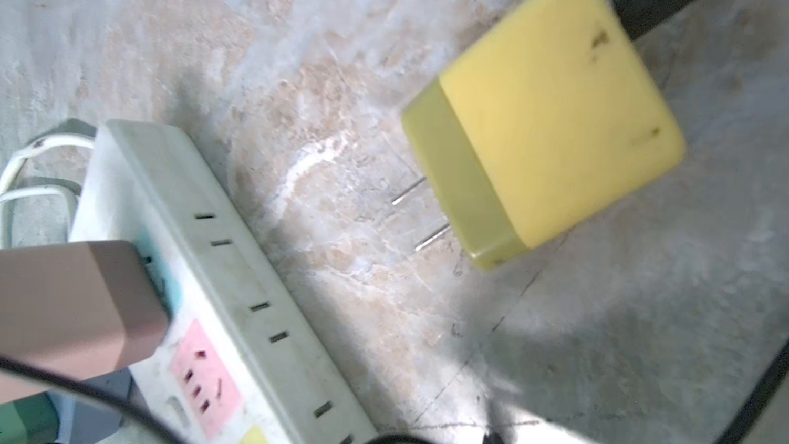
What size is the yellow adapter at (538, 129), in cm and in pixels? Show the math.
Actual size ≈ 3.8 cm
Edges: (484, 35), (589, 217)
Apparent size = √((589 − 484)² + (217 − 35)²) = 210 px
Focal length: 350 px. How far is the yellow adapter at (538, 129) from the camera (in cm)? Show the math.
Distance = focal length × actual size ÷ apparent size = 350 × 3.8 ÷ 210 = 6.3 cm
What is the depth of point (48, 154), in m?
0.23
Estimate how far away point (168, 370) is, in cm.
13.8
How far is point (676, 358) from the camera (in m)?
0.09
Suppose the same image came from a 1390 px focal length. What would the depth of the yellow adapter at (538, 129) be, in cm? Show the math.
Distance = focal length × actual size ÷ apparent size = 1390 × 3.8 ÷ 210 = 25.2 cm
